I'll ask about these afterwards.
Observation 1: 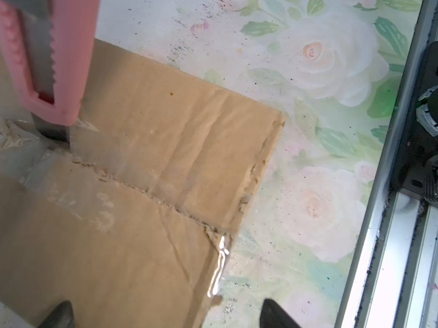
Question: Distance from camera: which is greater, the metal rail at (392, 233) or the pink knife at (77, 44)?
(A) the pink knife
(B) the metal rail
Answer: (B) the metal rail

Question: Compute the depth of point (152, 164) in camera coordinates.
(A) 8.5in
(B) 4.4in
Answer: (B) 4.4in

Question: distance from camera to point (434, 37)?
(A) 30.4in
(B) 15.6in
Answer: (B) 15.6in

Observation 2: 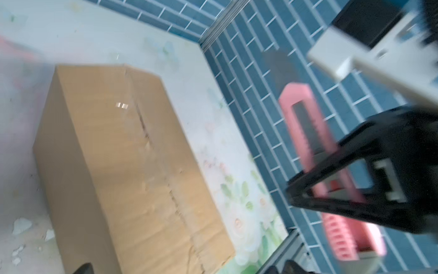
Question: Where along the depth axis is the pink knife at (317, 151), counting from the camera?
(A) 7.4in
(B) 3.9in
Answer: (A) 7.4in

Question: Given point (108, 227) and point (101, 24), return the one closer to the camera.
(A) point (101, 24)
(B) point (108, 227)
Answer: (B) point (108, 227)

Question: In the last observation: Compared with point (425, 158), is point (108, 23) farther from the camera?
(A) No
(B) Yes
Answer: (B) Yes

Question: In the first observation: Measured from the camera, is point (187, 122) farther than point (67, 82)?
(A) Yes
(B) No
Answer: (A) Yes

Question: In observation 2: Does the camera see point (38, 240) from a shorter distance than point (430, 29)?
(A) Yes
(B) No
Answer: (B) No

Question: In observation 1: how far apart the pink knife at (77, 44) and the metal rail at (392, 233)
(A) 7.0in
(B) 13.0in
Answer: (B) 13.0in

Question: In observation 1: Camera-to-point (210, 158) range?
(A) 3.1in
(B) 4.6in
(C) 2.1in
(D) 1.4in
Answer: (B) 4.6in

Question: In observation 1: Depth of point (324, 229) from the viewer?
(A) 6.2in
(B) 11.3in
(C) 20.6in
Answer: (B) 11.3in

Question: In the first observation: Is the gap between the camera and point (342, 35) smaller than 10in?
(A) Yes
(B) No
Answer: (B) No

